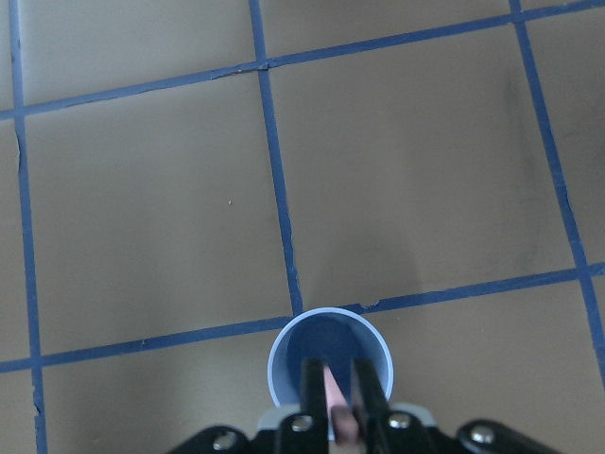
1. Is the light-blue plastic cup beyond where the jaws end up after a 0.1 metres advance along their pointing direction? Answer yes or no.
yes
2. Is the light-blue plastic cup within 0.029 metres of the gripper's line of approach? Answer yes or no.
no
